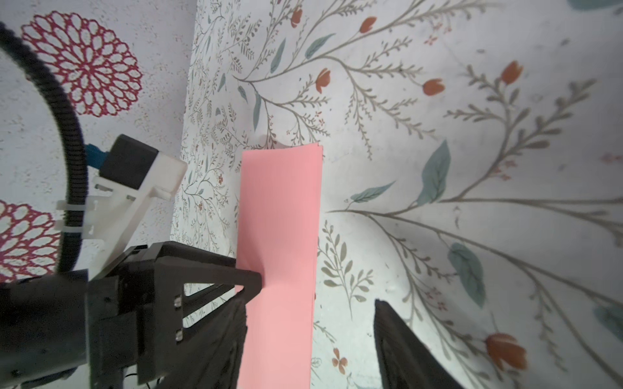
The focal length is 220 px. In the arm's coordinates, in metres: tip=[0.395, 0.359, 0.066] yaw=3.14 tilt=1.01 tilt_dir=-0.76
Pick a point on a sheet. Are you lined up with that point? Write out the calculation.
Sheet: pixel (280, 219)
Where the gripper would land if it went straight down: (367, 292)
Offset right in the image ≈ -0.078 m
Offset up in the image ≈ 0.041 m
Image right, in the arm's axes = (cos(yaw), sin(yaw)) = (cos(3.14), sin(3.14)) = (-1.000, 0.002)
Image up, in the arm's axes = (-sin(yaw), cos(yaw)) = (-0.002, -1.000)
Move = offset right × image right + offset up × image up = -0.078 × (-1.000, 0.002) + 0.041 × (-0.002, -1.000) = (0.078, -0.041) m
Goal = tip + move = (0.395, 0.359) + (0.078, -0.041) = (0.473, 0.318) m
Distance to move = √(0.078² + (-0.041)²) = 0.088 m
Lined up (within 0.02 m)? 0.088 ≥ 0.02, so no
